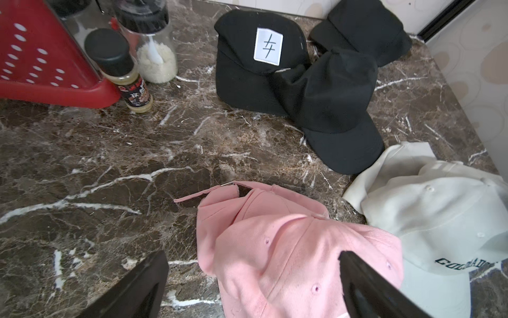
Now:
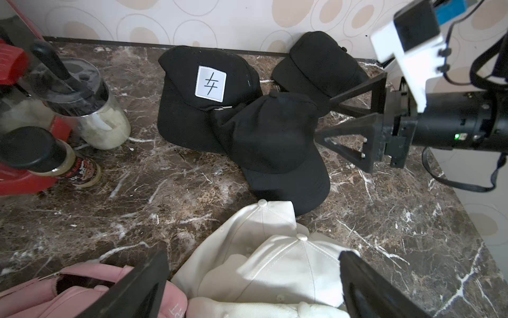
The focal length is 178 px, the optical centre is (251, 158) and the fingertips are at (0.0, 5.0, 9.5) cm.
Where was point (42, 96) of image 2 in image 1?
[117, 5]
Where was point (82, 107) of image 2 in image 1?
[149, 23]
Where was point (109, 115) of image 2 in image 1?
[161, 48]
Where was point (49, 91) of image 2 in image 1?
[124, 1]
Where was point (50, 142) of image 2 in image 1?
[125, 44]
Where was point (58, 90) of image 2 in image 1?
[131, 1]
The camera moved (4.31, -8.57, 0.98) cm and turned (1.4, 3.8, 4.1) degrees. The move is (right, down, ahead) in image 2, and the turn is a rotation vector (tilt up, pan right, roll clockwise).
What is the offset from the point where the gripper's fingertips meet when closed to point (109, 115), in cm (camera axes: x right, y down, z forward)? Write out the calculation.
Same point in image 1: (161, 48)
Lens distortion: small
With the camera's turn undone = (161, 48) rotated by (-1.4, -3.8, -4.1) degrees = (139, 57)
Shift in y = 57 - 115 = -58 px
Pixels from centre = 57 - 158 = -101 px
Depth = (focal length * move down - pixels from centre * move ahead) / shift = (178 * (-8.57) - (-101) * 0.98) / (-58) = (-1525.46 - (-98.98)) / (-58) = -1426.48 / (-58) = 24.6 cm
Right of the camera ~ -19.7 cm
Down from the camera ~ -5.6 cm
Offset = (right, down, depth) - fingertips = (-19.7, -5.6, 24.6) - (0.0, 5.0, 9.5) = (-19.7, -10.6, 15.1) cm
Between the fingers? no
